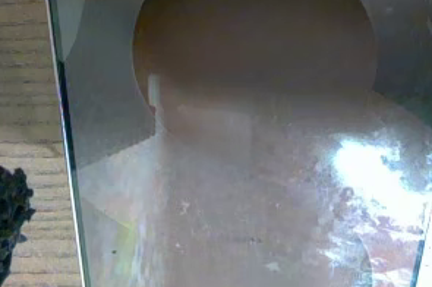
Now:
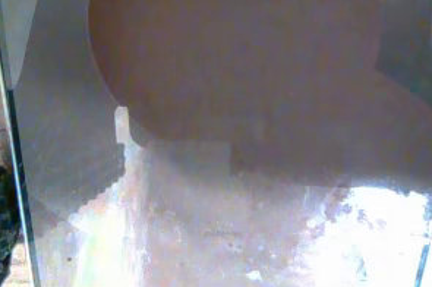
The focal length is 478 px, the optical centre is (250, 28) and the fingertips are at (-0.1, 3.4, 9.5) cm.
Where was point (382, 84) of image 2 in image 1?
[379, 101]
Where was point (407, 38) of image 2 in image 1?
[400, 65]
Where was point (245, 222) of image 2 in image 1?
[264, 219]
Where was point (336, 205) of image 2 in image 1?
[342, 205]
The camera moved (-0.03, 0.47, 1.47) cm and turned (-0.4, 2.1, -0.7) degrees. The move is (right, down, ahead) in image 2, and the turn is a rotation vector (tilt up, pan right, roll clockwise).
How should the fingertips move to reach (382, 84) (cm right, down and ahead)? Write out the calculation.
In image 1: (379, 101)
Lens distortion: small
With the camera's turn undone = (379, 101) rotated by (0.4, -2.1, 0.7) degrees = (359, 98)
Parallax in x = 359 - 382 = -23 px
Pixels from centre = 359 - 250 = 109 px
Depth = (focal length * move right - pixels from centre * move ahead) / parallax = (478 * (-0.03) - 109 * 1.47) / (-23) = (-14.34 - 160.23) / (-23) = -174.57 / (-23) = 7.6 cm
Right of the camera = (x - centre x) * depth / focal length = (382 - 250) * 7.6 / 478 = 2.1 cm
Down from the camera = (y - centre y) * depth / focal length = (84 - 28) * 7.6 / 478 = 0.9 cm
Offset = (right, down, depth) - fingertips = (2.1, 0.9, 7.6) - (-0.1, 3.4, 9.5) = (2.2, -2.5, -1.9) cm
Is that point where the fingertips would close? no
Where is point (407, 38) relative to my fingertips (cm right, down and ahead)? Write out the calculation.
In image 1: (400, 65)
Lens distortion: small
With the camera's turn undone = (400, 65) rotated by (0.4, -2.1, 0.7) degrees = (380, 63)
Parallax in x = 380 - 407 = -27 px
Pixels from centre = 380 - 250 = 130 px
Depth = (focal length * move right - pixels from centre * move ahead) / parallax = (478 * (-0.03) - 130 * 1.47) / (-27) = (-14.34 - 191.1) / (-27) = -205.44 / (-27) = 7.6 cm
Right of the camera = (x - centre x) * depth / focal length = (407 - 250) * 7.6 / 478 = 2.5 cm
Down from the camera = (y - centre y) * depth / focal length = (38 - 28) * 7.6 / 478 = 0.2 cm
Offset = (right, down, depth) - fingertips = (2.5, 0.2, 7.6) - (-0.1, 3.4, 9.5) = (2.6, -3.2, -1.9) cm
Is that point where the fingertips would close? no
